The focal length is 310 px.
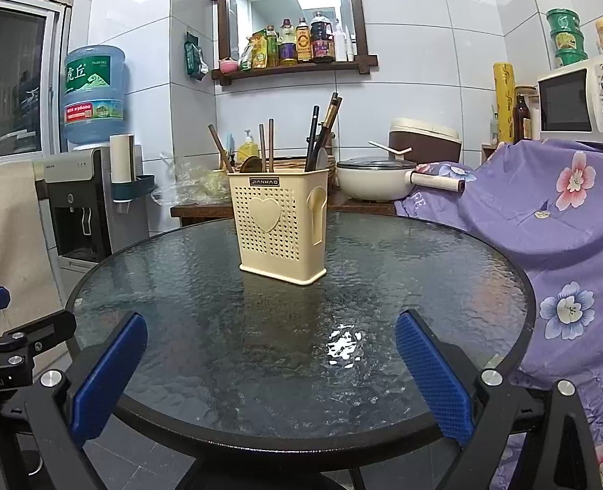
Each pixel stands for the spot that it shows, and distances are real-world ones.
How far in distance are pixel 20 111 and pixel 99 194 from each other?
61.6 centimetres

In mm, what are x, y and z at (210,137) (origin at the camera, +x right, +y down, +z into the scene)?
(-426, -508, 1364)

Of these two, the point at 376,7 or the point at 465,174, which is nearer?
the point at 465,174

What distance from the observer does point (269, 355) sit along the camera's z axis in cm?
29.0

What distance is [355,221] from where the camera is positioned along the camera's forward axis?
78.4 centimetres

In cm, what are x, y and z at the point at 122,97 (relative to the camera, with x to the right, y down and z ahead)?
(-69.3, -57.4, 97.0)

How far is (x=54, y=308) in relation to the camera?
974mm

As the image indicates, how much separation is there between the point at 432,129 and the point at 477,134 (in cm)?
36.4

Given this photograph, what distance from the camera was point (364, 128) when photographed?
1.315 m

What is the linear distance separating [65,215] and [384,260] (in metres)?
1.151

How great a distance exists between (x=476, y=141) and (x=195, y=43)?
4.422 ft

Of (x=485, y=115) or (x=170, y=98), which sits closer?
(x=170, y=98)

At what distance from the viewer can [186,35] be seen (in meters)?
1.030

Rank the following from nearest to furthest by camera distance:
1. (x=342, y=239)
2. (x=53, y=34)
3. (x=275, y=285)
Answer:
(x=275, y=285) → (x=342, y=239) → (x=53, y=34)

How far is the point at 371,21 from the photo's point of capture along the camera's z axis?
1.141 meters

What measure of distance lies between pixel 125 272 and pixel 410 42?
1.438 metres

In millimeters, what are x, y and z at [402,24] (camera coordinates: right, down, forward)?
(503, -1001, 1120)

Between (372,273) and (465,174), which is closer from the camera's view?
(372,273)

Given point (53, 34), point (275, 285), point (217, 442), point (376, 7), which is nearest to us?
point (217, 442)

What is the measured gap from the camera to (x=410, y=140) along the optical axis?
1064 mm

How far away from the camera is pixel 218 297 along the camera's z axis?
0.407 metres

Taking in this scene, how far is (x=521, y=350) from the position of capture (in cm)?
24.6

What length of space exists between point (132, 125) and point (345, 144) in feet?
3.072
